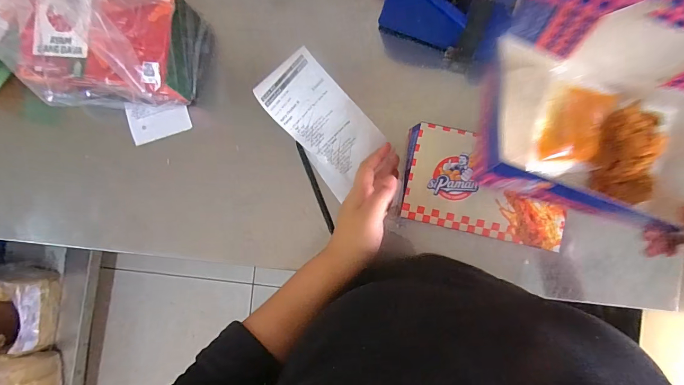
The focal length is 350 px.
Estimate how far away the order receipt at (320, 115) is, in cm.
41.3
